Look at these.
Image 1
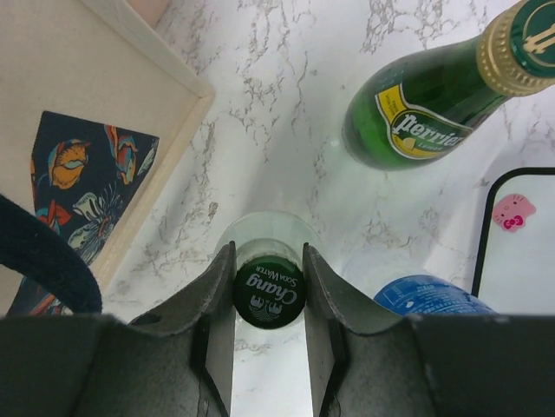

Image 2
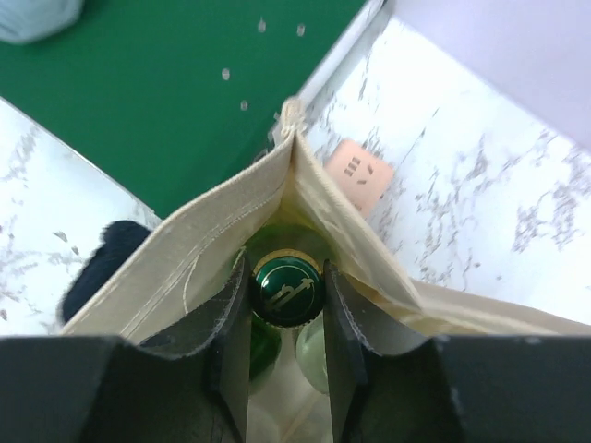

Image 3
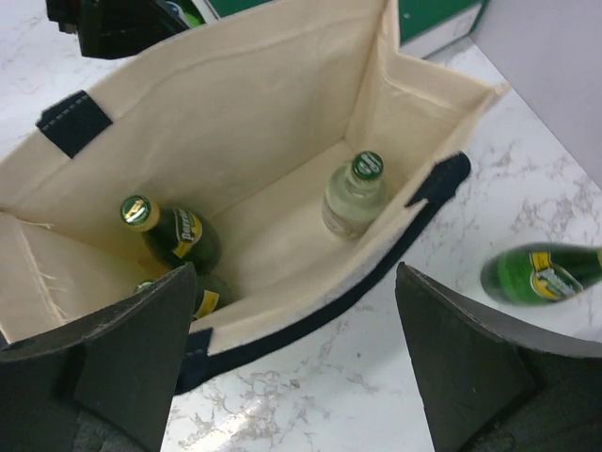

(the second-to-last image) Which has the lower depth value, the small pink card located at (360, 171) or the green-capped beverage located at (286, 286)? It's the green-capped beverage.
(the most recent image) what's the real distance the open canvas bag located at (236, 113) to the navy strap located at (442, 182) Straight line: 7.6 in.
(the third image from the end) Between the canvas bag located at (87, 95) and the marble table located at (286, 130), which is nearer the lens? The canvas bag is closest.
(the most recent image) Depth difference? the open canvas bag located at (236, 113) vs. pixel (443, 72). Something like 3.5 in.
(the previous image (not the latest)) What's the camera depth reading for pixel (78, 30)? About 12.9 in.
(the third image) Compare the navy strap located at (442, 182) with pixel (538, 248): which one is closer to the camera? It's the navy strap located at (442, 182).
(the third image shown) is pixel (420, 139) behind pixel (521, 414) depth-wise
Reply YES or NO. YES.
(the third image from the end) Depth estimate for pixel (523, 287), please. I'd estimate 9.6 in.
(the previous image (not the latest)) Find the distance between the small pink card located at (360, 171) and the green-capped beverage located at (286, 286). My estimate is 8.2 in.
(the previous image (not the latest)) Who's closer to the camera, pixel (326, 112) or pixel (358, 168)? The nearer one is pixel (358, 168).
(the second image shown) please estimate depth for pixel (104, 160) Close to 12.1 in.
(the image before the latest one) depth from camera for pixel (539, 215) I'd say 15.0 in.
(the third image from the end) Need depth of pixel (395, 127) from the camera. Roughly 6.9 in from the viewpoint.
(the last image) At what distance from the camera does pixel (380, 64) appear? 11.0 in from the camera.
